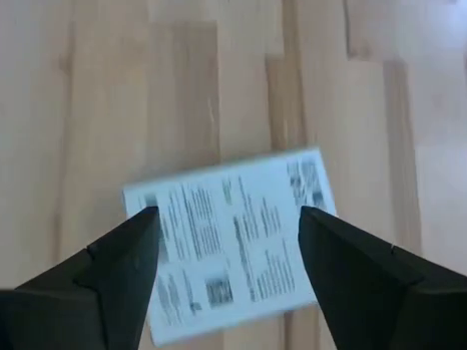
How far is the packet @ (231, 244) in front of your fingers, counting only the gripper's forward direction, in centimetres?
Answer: Estimated 5.9 cm.
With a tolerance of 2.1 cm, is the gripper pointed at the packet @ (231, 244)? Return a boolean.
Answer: False
